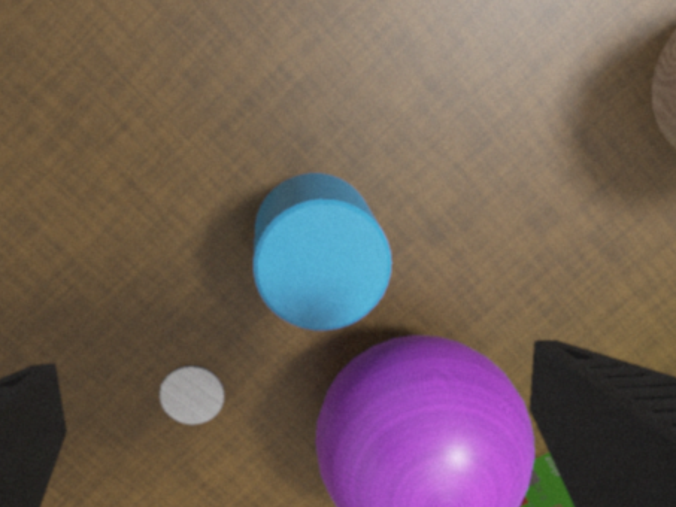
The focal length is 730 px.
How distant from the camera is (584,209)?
247 mm

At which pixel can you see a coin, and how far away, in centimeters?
[191,394], 25.1 centimeters

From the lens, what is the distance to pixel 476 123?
235 millimetres

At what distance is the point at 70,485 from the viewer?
0.260 m

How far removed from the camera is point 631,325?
0.262 metres

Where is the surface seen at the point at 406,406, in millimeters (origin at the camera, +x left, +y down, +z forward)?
(-19, 42, 202)

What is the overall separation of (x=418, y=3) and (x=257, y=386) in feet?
0.449

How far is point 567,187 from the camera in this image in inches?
9.62

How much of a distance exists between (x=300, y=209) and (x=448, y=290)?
3.01 inches

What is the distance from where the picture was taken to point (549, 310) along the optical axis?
25.7 cm

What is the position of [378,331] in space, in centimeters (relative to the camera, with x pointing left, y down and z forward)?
(-1.4, 2.7, 25.3)

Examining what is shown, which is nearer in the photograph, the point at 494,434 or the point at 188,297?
the point at 494,434

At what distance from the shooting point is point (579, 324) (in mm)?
260

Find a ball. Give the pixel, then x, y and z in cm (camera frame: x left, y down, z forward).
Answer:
(424, 439), at (-2.3, 5.0, 19.7)

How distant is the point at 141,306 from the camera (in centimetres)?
24.2

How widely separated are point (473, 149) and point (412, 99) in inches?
1.03

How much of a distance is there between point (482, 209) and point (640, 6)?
0.251ft

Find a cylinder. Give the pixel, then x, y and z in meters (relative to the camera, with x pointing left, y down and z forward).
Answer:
(320,252), at (0.005, 0.000, 0.201)
